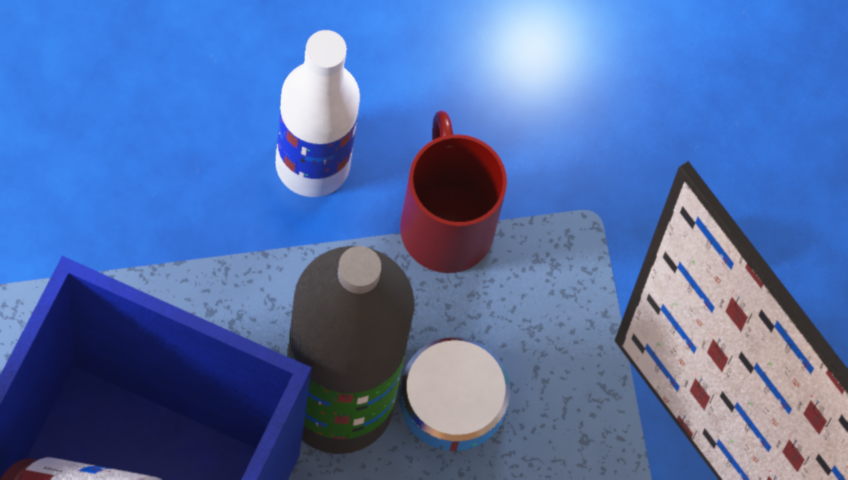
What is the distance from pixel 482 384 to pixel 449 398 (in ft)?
0.093

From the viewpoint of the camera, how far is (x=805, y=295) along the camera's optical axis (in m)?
2.949

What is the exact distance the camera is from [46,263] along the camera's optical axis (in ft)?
9.557

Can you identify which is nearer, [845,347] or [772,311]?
[772,311]

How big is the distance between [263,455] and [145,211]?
14.12 inches

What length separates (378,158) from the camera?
2.964 meters

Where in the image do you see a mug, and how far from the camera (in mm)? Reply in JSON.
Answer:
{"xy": [452, 200], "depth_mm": 2951}

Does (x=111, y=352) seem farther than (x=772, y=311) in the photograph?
Yes

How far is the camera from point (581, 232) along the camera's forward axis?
2.954m

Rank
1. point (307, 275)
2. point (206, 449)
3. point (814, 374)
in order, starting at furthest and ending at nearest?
point (206, 449) > point (307, 275) > point (814, 374)

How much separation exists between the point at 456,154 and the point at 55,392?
36.4 centimetres

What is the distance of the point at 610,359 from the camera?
2.918 m

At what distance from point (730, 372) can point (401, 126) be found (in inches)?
18.24

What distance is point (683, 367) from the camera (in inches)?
106.64

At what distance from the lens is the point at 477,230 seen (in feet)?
9.360

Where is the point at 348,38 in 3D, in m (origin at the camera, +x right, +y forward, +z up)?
(-0.061, 2.998, 0.164)

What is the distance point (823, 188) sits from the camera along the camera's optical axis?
9.784 feet

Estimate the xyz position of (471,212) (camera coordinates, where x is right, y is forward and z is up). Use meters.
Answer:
(0.038, 2.949, 0.022)
